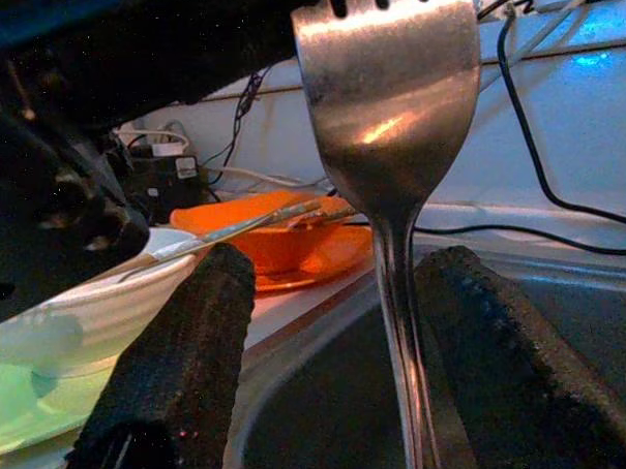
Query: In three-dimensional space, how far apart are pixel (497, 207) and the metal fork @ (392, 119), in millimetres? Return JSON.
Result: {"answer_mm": 423}
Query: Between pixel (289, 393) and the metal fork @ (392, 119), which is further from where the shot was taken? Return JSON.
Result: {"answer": "pixel (289, 393)"}
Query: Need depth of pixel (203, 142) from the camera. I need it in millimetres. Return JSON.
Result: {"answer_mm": 744}
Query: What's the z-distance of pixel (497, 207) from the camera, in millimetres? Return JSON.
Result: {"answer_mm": 461}
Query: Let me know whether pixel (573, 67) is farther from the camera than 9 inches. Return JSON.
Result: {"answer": true}
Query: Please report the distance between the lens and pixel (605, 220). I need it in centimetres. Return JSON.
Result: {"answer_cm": 39.6}
